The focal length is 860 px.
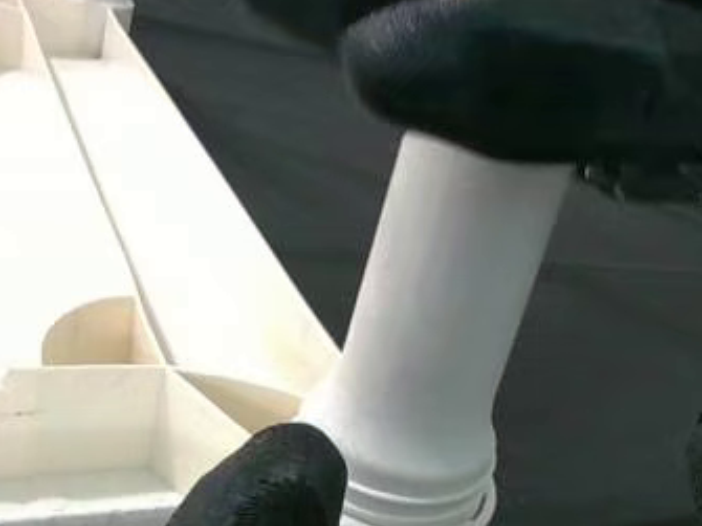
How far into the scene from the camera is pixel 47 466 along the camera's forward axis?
0.200 metres

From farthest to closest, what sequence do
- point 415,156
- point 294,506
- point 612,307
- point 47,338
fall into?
1. point 612,307
2. point 47,338
3. point 415,156
4. point 294,506

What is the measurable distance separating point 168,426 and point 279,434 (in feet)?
0.387

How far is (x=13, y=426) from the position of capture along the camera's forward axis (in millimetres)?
194

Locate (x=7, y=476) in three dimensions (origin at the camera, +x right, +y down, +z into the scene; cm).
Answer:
(-7.6, 4.8, 19.8)

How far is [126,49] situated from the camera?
1.755 feet

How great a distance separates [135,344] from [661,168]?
153 mm

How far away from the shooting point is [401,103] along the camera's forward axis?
5.25 inches

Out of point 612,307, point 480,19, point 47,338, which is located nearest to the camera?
point 480,19

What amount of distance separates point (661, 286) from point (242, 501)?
459 mm

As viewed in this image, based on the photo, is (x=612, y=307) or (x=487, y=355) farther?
(x=612, y=307)

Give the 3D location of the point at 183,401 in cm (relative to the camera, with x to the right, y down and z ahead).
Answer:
(-3.9, 3.3, 20.7)

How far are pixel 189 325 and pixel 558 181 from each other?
0.142 meters

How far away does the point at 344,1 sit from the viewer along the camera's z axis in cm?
17.6

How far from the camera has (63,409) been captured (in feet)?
0.650

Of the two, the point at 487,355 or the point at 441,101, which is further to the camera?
the point at 487,355

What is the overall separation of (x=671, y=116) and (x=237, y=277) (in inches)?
7.23

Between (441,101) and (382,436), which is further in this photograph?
(382,436)

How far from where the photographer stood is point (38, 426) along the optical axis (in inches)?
7.73

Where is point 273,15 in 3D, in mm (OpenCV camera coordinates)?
(-15, -50, 182)

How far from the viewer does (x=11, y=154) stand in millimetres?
393

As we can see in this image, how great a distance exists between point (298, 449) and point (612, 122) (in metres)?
0.079

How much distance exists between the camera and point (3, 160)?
38.6cm
